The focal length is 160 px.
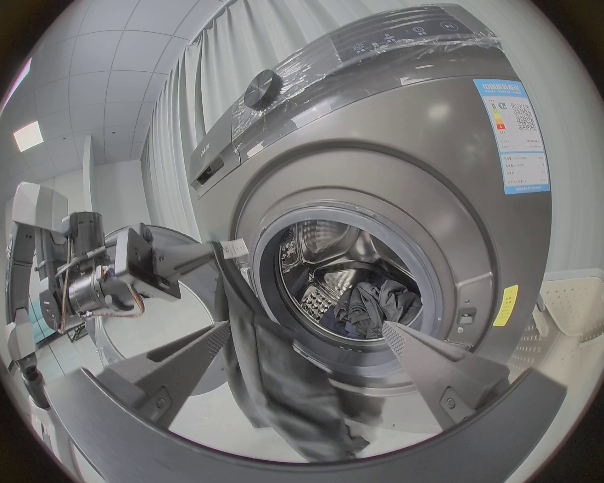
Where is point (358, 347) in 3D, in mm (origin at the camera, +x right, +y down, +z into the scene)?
(120, 226, 296)

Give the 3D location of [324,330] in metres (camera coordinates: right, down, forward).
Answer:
(0.055, 0.218, 0.363)

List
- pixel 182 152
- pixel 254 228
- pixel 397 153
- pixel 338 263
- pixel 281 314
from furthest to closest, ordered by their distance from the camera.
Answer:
pixel 182 152 → pixel 338 263 → pixel 281 314 → pixel 254 228 → pixel 397 153

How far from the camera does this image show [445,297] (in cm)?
13.9

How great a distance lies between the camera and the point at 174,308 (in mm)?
271

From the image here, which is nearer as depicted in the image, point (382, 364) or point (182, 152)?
point (382, 364)

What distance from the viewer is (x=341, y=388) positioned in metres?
0.28

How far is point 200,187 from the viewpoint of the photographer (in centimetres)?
33.8

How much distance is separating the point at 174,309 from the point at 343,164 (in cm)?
40.0

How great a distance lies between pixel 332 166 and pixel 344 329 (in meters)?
0.37

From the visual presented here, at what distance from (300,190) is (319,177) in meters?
0.03

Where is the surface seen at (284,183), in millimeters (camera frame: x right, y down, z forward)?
(-24, -80, 216)

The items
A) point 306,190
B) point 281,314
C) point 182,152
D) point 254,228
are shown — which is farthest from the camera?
point 182,152

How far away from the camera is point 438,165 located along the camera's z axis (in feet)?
0.36

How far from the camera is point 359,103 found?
0.414 ft

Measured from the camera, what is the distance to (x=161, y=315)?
0.26 metres

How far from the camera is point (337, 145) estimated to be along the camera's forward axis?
6.18 inches

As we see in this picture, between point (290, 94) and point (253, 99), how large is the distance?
5.6 centimetres

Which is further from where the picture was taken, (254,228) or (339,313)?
(339,313)

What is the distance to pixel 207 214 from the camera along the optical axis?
355 mm

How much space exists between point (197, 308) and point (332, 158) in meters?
0.36

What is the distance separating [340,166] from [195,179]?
1.101 ft

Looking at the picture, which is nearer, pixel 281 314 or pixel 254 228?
pixel 254 228
